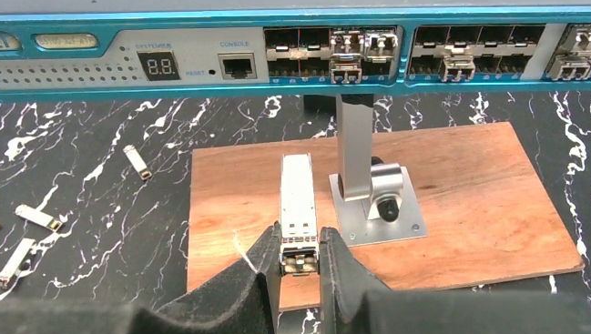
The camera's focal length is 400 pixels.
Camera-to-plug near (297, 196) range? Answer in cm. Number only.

15.1

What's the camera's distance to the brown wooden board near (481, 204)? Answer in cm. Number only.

46.5

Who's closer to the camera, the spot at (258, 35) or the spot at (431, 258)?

spot at (258, 35)

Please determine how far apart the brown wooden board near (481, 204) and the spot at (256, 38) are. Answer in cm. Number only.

39.2

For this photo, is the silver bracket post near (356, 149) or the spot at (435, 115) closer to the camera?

silver bracket post near (356, 149)

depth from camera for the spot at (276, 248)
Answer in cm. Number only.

11.8

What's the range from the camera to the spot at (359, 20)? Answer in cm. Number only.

16.3

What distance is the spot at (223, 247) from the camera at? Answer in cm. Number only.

44.0

